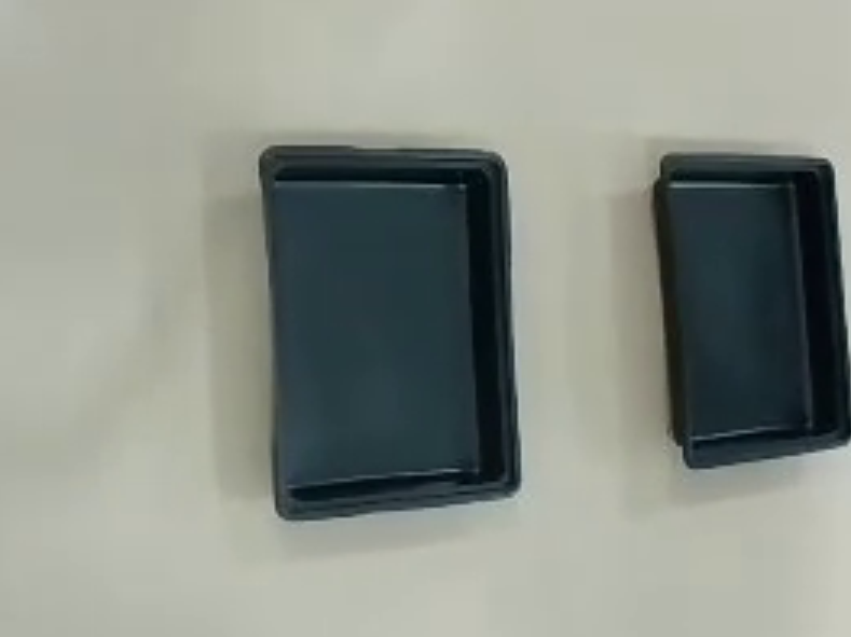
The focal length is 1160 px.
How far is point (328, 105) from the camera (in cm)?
61.2
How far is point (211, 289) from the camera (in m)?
0.592
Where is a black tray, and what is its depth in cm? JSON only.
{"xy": [386, 237], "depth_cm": 62.9}
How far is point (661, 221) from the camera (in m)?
0.682
